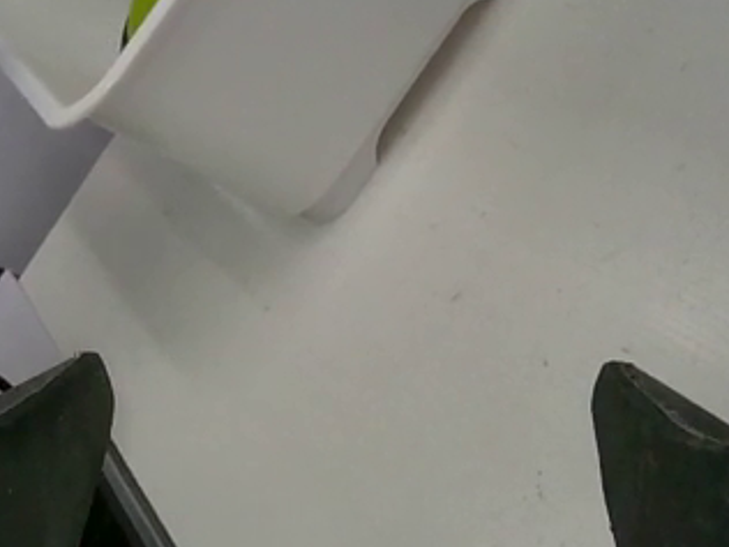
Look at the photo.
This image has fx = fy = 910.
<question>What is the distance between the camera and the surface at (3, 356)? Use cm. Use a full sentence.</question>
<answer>The distance between the lens and the surface at (3, 356) is 75.6cm.</answer>
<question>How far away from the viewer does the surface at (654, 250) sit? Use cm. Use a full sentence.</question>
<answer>The estimated depth of the surface at (654, 250) from the camera is 38.1cm.</answer>
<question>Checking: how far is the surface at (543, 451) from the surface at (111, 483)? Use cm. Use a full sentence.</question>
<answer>The surface at (543, 451) and the surface at (111, 483) sit about 31.9cm from each other.</answer>
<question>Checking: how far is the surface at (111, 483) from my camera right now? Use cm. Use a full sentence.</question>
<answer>Relative to the camera, the surface at (111, 483) sits at a depth of 58.2cm.</answer>
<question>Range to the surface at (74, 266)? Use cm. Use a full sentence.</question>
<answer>The distance from the camera to the surface at (74, 266) is 74.1cm.</answer>
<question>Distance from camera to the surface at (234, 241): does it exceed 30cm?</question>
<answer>Yes.</answer>
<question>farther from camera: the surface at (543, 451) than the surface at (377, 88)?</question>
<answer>No.</answer>
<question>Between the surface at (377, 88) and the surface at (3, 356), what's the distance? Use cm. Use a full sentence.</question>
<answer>Measured in 3D, the distance from the surface at (377, 88) to the surface at (3, 356) is 43.9cm.</answer>
